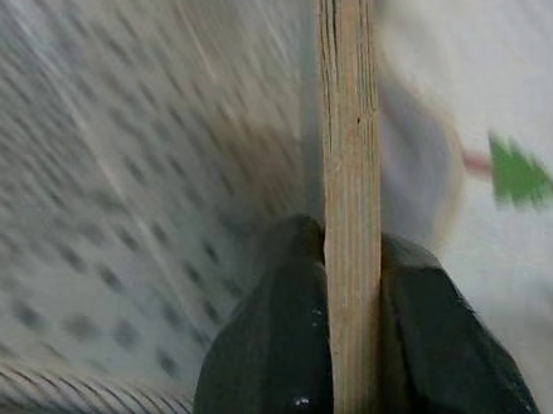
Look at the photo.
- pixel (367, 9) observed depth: 83mm.
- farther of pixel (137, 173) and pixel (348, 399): Pixel (137, 173).
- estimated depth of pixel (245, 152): 239mm.
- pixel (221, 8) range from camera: 269mm.
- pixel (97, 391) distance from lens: 143mm.
